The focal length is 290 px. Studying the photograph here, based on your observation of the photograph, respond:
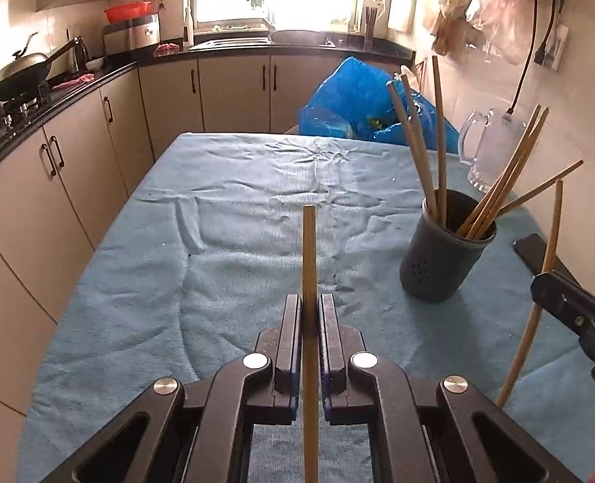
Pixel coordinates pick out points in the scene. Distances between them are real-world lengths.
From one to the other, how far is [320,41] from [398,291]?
1.44 meters

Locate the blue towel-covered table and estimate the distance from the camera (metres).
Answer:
(227, 252), 0.336 metres

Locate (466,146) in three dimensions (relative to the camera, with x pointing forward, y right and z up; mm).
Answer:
(459, 315, 176)

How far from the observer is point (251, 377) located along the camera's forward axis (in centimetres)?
7.5

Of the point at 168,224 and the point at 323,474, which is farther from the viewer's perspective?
the point at 168,224

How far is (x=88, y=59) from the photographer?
1.12 metres

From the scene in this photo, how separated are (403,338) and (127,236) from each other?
0.35 meters

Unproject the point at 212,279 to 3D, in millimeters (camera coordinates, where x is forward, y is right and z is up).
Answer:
(307, -93, -41)

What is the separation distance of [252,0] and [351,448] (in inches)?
73.83

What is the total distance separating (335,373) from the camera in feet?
0.25

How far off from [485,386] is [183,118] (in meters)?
1.67

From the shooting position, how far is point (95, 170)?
1.02 metres

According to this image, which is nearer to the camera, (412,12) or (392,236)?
(392,236)

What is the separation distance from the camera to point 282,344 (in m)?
0.09

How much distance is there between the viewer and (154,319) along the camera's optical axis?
26.4cm

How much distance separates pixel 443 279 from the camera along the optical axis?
0.882 feet

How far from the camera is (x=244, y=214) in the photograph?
1.265ft

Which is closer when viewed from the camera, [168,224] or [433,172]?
[168,224]

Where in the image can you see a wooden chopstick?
(309, 271)
